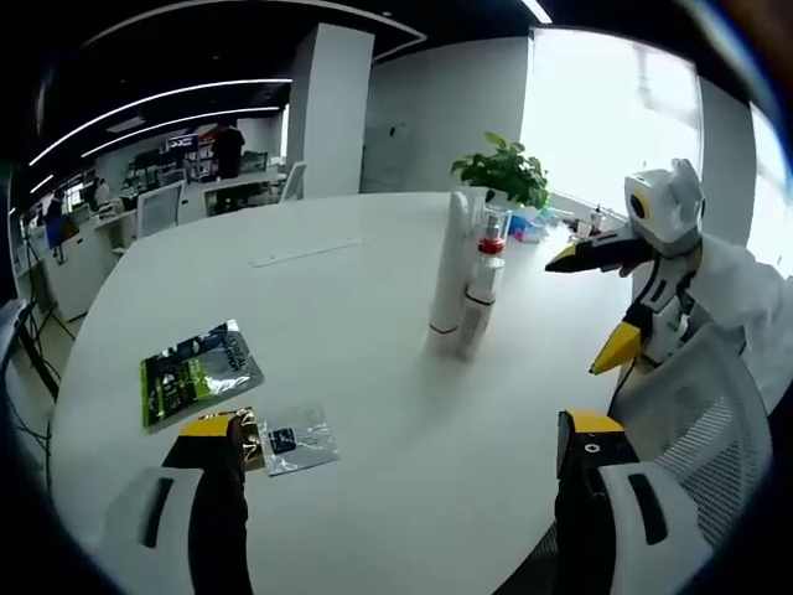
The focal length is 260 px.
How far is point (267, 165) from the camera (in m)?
3.079
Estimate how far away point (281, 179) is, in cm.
227.3
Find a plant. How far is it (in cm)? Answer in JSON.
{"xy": [508, 172], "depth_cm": 83.2}
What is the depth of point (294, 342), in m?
0.297
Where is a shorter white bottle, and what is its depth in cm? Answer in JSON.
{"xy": [486, 279], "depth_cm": 24.6}
